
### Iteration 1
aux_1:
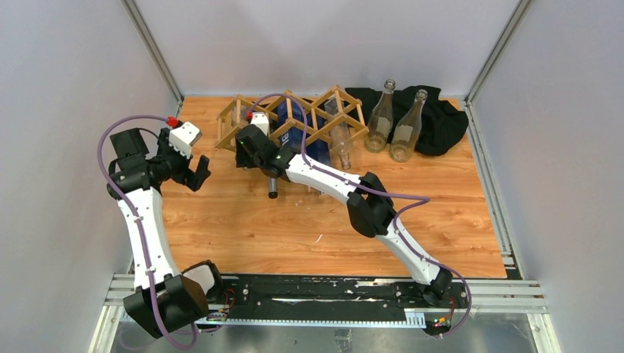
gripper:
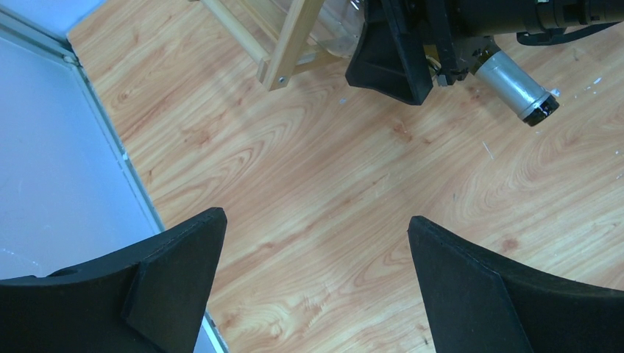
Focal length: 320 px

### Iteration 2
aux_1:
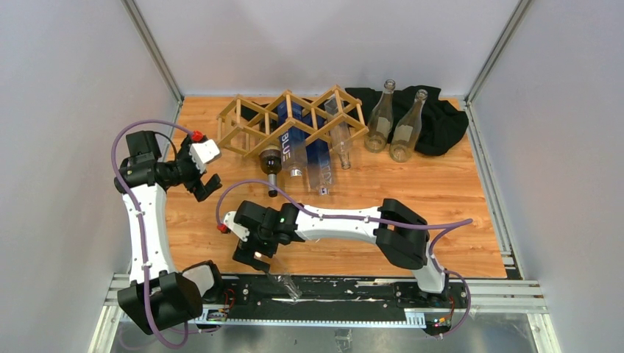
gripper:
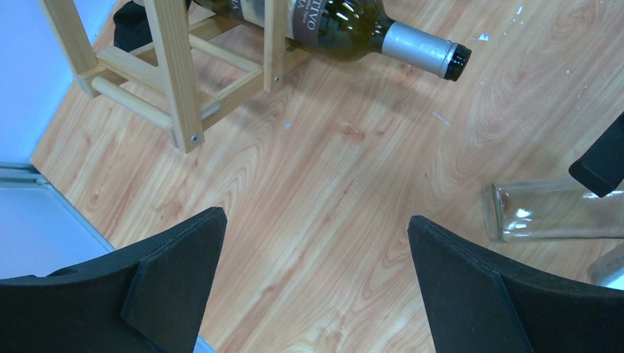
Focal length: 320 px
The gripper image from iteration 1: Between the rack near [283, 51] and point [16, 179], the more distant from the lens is point [16, 179].
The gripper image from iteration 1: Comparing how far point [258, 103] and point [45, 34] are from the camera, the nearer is point [258, 103].
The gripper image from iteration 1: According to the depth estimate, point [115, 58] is 18.3 in from the camera.
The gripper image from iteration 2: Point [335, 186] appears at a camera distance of 14.5 in.
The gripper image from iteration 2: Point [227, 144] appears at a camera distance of 16.1 in.
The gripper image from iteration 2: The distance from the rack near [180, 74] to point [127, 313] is 6.4 in.
